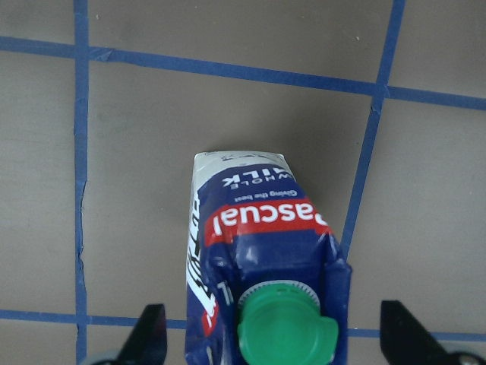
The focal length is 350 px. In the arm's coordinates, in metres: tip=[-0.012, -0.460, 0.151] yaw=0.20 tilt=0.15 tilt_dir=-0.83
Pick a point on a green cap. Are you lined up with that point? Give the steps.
Green cap: at (288, 334)
Spot straight below the gripper: (244, 206)
Gap right in the picture ≈ 0.001 m
Gap up in the picture ≈ 0.014 m, ignoring height (the point only appears below the landing spot because of the viewpoint)
Picture right, in the arm's axes = (cos(yaw), sin(yaw)) = (cos(0.20), sin(0.20)) = (0.980, 0.199)
Picture up, in the arm's axes = (-sin(yaw), cos(yaw)) = (-0.199, 0.980)
Move = gap right × picture right + gap up × picture up = 0.001 × (0.980, 0.199) + 0.014 × (-0.199, 0.980) = (-0.002, 0.014) m
Goal = tip + move = (-0.012, -0.460) + (-0.002, 0.014) = (-0.014, -0.446) m
Distance to move = √((-0.002)² + 0.014²) = 0.014 m
Lined up (within 0.02 m)? 0.014 < 0.02, so yes
